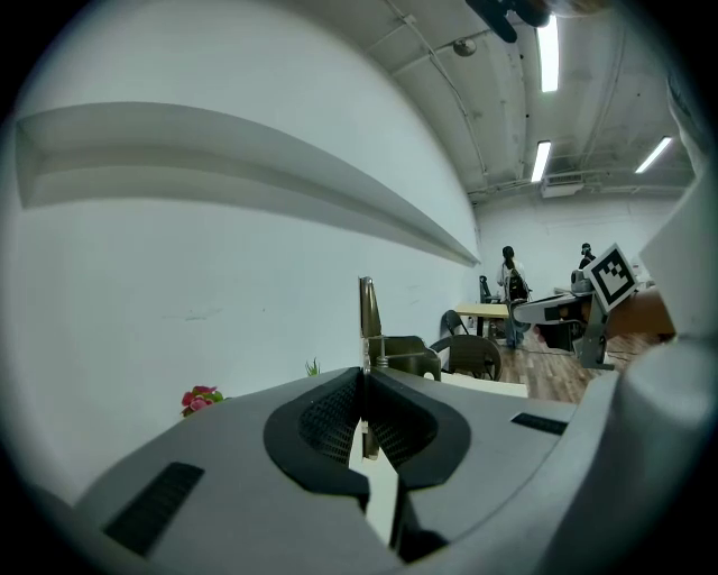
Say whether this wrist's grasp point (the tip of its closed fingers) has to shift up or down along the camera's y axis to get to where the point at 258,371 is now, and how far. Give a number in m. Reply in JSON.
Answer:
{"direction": "down", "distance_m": 0.169}

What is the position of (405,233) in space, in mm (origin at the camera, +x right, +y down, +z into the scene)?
(268, -309, 935)

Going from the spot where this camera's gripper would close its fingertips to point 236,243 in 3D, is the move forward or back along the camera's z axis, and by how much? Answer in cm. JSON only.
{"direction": "forward", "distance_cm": 22.8}

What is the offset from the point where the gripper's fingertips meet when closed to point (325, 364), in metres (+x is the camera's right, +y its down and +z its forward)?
(-0.122, 0.215, 0.439)

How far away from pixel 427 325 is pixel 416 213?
2.578ft

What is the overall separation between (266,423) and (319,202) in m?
0.566

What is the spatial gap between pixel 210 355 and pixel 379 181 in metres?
0.655

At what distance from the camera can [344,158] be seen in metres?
0.368

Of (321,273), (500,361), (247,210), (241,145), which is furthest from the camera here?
(500,361)

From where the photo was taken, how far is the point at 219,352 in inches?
12.21

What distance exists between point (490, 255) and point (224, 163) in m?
4.519

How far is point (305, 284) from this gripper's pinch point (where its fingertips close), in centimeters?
41.8

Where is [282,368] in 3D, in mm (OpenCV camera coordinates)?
(-218, 235, 431)

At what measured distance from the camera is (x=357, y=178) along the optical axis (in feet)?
1.475

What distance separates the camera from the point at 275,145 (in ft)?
0.908

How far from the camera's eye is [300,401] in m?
0.063

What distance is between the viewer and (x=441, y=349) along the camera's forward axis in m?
1.138

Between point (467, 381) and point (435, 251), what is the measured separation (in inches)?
42.81

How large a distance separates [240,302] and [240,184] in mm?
286

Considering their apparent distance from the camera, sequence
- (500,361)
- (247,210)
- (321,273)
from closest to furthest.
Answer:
(247,210)
(321,273)
(500,361)

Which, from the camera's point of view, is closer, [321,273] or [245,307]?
[245,307]

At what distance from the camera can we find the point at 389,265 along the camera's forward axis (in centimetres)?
81.5

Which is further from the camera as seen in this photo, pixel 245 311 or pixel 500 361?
pixel 500 361

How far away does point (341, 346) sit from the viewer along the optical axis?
0.600 m

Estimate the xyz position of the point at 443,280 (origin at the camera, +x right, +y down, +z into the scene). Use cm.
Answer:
(75.5, -5.7, 141.8)

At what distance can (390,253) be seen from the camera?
82.4 cm

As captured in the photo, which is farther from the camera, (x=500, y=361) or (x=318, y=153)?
(x=500, y=361)
